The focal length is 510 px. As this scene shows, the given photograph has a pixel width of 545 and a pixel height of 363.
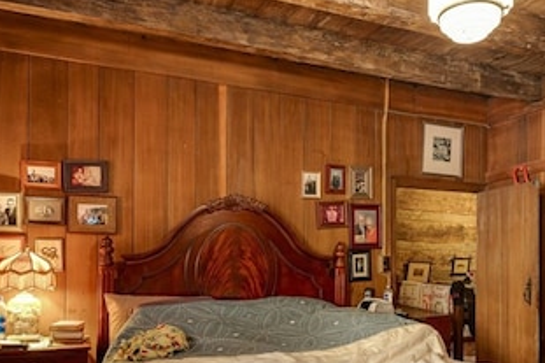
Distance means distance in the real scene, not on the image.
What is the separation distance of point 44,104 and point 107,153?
46cm

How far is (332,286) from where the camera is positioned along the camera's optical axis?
366 cm

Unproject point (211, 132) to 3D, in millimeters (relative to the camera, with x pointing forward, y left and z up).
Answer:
(3626, 414, 317)

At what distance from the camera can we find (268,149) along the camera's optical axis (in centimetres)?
376

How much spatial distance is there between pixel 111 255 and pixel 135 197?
16.9 inches

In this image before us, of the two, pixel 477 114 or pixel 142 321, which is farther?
pixel 477 114

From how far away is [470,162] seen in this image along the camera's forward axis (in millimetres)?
4439

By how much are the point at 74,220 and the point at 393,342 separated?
2.08 meters

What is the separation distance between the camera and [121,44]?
348 cm

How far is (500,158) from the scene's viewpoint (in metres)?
4.38

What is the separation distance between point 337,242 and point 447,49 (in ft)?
5.17

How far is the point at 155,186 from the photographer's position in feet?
11.3

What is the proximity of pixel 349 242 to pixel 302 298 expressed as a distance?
0.87 metres

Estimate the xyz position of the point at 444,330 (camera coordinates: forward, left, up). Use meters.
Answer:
(3.59, -1.26, -1.09)

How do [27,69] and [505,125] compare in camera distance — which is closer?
[27,69]

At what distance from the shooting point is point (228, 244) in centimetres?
340

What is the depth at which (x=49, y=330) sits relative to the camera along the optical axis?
120 inches

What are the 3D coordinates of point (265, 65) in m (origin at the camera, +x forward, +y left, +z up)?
(3.80, 0.04, 0.80)

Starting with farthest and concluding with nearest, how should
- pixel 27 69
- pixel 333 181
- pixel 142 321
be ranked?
pixel 333 181
pixel 27 69
pixel 142 321

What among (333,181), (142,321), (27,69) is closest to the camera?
(142,321)

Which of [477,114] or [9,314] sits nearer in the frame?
[9,314]

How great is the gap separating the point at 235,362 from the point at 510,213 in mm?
2814

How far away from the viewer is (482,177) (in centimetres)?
446
